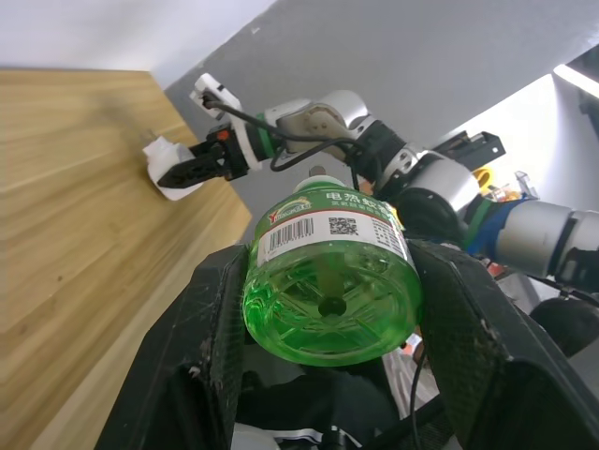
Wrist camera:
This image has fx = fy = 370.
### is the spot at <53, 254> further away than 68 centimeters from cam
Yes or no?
no

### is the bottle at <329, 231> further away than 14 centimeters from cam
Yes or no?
no

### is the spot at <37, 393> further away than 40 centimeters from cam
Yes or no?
no

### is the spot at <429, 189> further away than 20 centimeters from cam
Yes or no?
yes

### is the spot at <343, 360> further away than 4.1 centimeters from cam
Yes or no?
yes

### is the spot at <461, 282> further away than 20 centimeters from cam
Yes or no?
no

